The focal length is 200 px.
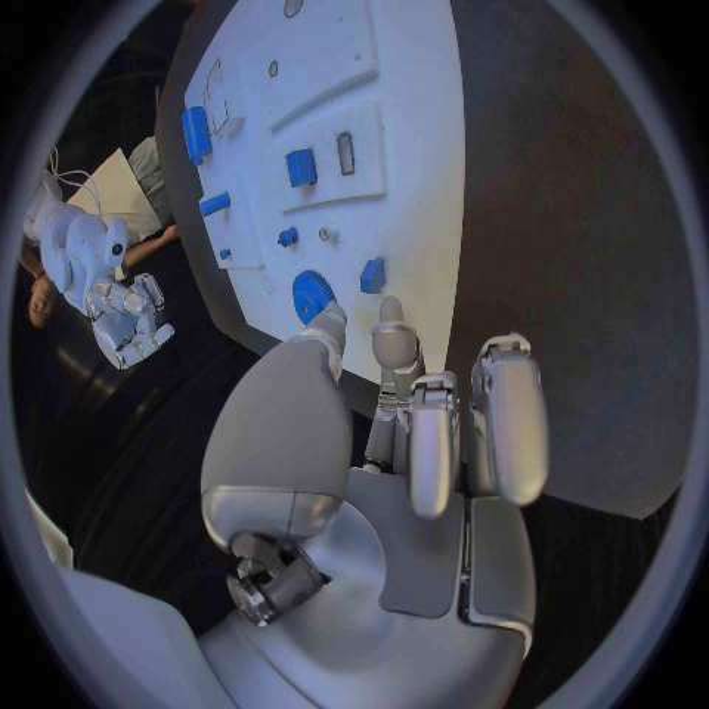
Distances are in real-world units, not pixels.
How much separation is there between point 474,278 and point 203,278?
2.205 ft

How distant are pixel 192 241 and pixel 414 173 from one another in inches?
23.55

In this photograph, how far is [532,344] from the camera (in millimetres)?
117

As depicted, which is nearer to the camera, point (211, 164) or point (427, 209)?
point (427, 209)

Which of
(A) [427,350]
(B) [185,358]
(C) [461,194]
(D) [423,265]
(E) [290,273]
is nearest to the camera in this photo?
(C) [461,194]

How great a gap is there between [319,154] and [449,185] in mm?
98

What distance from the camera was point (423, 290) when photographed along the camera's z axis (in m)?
0.149

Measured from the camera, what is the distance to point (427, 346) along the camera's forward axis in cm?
17.1

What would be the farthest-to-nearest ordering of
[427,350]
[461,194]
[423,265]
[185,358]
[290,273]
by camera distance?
[185,358] → [290,273] → [427,350] → [423,265] → [461,194]

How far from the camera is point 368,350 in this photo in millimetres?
219

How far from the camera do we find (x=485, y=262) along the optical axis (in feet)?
0.371

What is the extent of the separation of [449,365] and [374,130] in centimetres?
15.8

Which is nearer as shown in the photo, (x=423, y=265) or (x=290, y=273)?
(x=423, y=265)

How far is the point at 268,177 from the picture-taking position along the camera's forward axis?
0.545ft

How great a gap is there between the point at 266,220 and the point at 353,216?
0.124 metres

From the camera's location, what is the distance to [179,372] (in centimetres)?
95.6

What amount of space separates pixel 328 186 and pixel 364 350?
0.451 ft

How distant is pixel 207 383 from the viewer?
96.0cm

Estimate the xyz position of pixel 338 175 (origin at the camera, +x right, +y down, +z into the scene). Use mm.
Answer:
(-14, -107, 127)

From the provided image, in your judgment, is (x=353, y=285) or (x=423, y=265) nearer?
(x=423, y=265)

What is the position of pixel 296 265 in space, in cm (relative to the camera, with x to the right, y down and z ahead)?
(-7.1, -8.1, 21.6)

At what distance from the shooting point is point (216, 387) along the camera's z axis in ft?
3.110

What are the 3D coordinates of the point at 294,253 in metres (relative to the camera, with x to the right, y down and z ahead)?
(-0.071, -0.090, 0.207)
